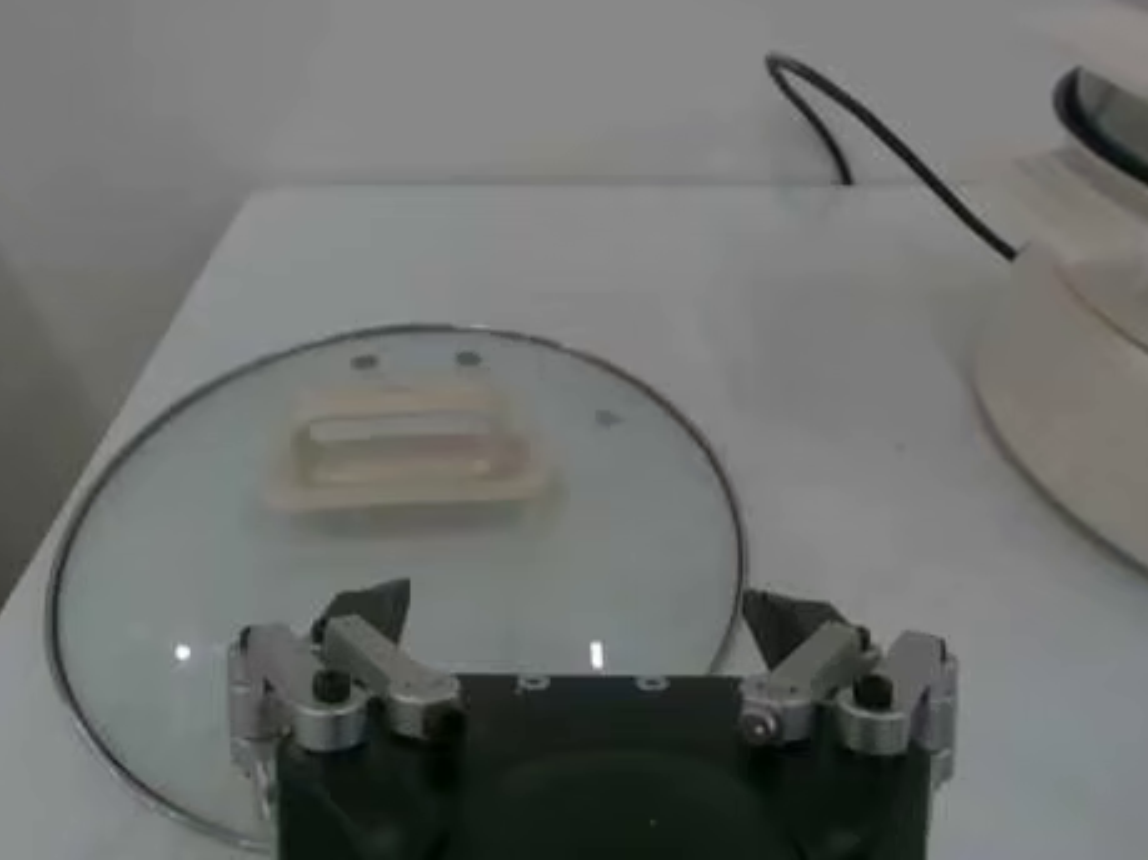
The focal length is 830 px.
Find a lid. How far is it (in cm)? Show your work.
Location: (456, 458)
Edges: (56, 680), (697, 432)
Span in pixels = √((697 − 56)² + (680 − 432)²) = 687 px
True span ≈ 28.3 cm
Depth = focal length × true span ÷ span in pixels = 830 × 28.3 ÷ 687 = 34.2 cm
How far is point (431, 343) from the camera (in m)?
0.446
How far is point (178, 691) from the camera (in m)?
0.286
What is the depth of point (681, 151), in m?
0.610
